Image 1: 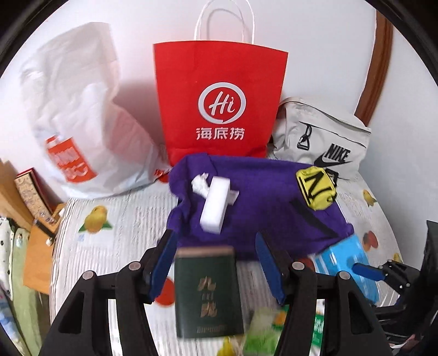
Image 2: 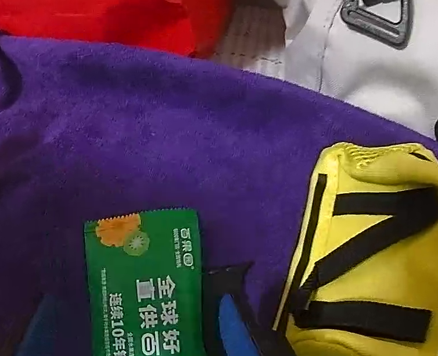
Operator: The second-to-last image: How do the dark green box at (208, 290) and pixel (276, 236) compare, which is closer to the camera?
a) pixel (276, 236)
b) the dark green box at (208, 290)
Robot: b
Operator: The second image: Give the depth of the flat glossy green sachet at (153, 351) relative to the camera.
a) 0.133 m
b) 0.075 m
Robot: a
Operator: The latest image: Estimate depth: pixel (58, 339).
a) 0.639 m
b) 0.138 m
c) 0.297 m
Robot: b
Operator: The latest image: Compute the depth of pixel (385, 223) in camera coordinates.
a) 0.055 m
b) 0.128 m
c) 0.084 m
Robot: b
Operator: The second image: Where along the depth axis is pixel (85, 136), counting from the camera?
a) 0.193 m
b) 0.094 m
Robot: a
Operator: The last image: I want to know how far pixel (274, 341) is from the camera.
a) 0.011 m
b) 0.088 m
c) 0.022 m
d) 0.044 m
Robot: b
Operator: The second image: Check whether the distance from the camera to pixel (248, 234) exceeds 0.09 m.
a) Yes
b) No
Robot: a
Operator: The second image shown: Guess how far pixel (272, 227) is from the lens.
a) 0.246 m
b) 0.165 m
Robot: b
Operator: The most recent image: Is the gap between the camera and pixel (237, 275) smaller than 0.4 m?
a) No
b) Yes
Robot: b
